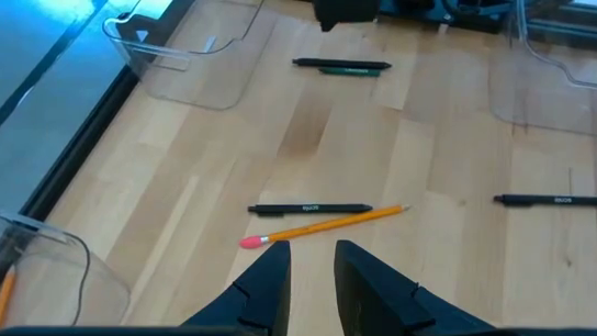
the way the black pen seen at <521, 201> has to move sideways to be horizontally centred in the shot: left.
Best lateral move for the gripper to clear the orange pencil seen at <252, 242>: right.
